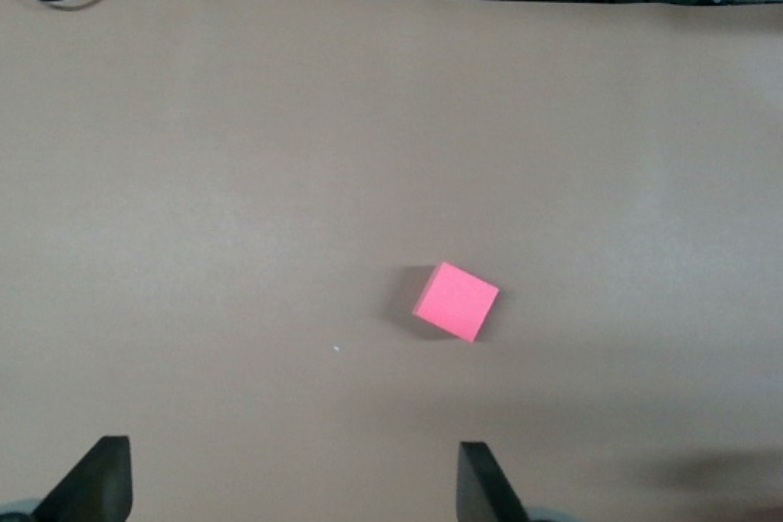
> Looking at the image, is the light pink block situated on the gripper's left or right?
right
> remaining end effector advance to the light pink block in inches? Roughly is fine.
15
